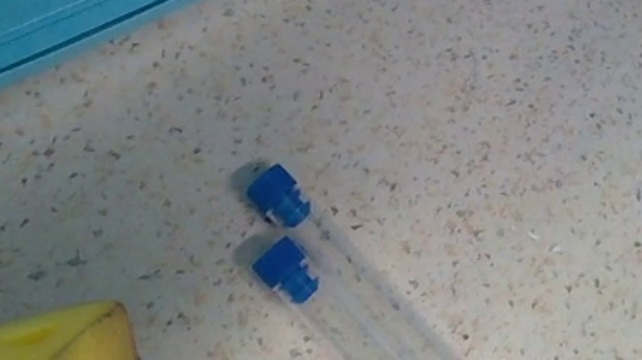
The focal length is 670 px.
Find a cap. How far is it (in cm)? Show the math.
Location: (276, 193)
Endpoints: (258, 176), (302, 220)
Size in the image = √((302 − 258)² + (220 − 176)²) = 62 px
Actual size ≈ 2.1 cm
Distance = focal length × actual size / size in the image = 670 × 2.1 / 62 = 22.7 cm
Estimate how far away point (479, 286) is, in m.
0.24
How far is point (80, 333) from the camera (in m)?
0.08
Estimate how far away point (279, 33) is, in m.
0.27
